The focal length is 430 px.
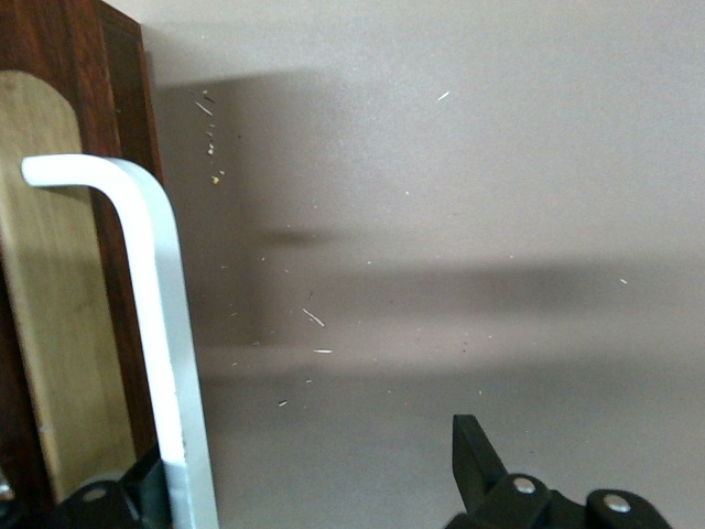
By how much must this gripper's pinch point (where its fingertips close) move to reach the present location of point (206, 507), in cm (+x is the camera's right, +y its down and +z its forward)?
(-3.5, 1.1, -3.5)

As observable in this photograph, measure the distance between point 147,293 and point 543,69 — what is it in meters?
0.22

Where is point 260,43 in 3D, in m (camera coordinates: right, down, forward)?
(-0.055, -0.131, 0.246)

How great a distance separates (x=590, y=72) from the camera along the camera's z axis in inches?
8.81

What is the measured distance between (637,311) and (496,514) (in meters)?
0.20

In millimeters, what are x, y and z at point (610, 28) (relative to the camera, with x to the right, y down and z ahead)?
(132, -125, 219)

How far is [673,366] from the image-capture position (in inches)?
9.72

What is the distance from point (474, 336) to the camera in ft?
0.85

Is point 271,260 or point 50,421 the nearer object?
point 50,421

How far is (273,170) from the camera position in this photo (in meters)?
0.26

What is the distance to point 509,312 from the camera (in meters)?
0.26

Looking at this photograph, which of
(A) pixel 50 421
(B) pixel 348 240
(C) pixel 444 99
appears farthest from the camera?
(B) pixel 348 240

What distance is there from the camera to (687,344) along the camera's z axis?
243 millimetres

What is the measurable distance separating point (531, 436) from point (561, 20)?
0.789 feet

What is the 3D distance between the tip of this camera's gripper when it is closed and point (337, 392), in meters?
0.12

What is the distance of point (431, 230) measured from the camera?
9.93 inches

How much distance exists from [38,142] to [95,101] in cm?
5.0

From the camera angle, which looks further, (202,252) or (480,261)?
(202,252)

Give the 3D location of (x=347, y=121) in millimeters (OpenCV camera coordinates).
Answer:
(-5, -85, 247)

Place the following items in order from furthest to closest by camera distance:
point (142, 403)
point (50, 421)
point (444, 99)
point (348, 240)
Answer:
point (348, 240)
point (444, 99)
point (142, 403)
point (50, 421)

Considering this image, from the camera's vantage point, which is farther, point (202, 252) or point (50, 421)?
point (202, 252)

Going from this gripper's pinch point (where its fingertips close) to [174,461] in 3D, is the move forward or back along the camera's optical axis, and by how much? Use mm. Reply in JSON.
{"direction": "back", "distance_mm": 42}

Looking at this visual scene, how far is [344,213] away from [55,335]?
0.16m

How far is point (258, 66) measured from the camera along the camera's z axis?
248 millimetres

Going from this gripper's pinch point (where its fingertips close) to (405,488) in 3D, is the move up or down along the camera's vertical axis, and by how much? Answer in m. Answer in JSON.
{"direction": "down", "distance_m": 0.086}

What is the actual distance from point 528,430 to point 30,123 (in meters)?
0.29

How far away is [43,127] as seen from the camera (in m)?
0.13
